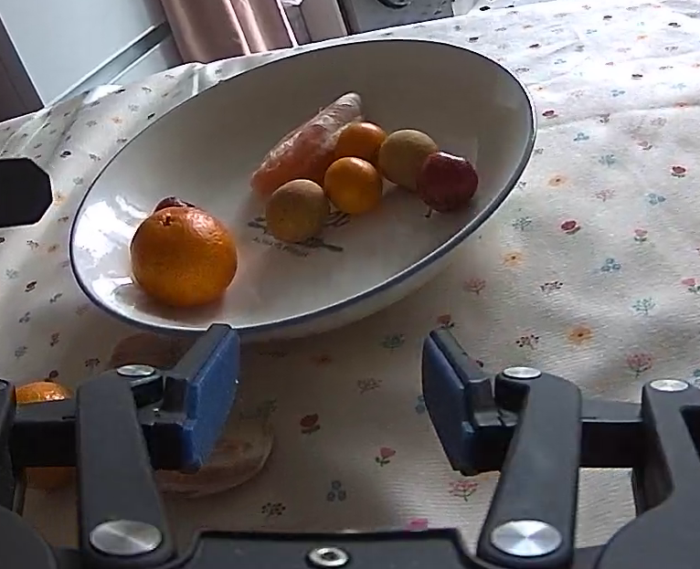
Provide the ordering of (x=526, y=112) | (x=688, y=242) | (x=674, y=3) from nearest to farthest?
1. (x=688, y=242)
2. (x=526, y=112)
3. (x=674, y=3)

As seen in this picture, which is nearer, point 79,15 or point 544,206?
point 544,206

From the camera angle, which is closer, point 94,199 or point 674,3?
point 94,199

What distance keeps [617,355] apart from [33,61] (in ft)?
3.34

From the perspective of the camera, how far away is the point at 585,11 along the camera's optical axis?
394 mm

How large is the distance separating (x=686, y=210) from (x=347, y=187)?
5.45 inches

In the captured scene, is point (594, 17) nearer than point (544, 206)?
No

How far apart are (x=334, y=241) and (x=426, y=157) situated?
5.2 cm

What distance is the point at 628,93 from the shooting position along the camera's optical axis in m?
0.31

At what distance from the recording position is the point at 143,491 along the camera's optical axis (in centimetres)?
6.8

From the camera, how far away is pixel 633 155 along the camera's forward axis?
274 mm

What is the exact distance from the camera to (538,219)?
0.868 ft

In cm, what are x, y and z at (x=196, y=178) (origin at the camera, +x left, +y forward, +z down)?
(7.8, 33.7, -5.3)

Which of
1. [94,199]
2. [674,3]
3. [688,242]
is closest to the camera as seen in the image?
[688,242]

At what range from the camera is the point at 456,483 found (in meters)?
0.19

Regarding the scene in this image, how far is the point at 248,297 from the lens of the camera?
0.892 feet

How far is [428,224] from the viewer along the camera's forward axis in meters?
0.27

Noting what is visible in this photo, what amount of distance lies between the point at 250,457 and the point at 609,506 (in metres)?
0.11

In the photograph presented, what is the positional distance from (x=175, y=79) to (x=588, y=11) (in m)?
0.30

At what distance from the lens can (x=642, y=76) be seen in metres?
0.32

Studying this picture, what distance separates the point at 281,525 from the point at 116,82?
106.9cm

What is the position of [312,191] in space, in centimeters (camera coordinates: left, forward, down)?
(1.5, 27.9, -3.8)

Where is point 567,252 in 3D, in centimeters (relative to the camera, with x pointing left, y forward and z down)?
(-8.1, 24.6, -1.0)
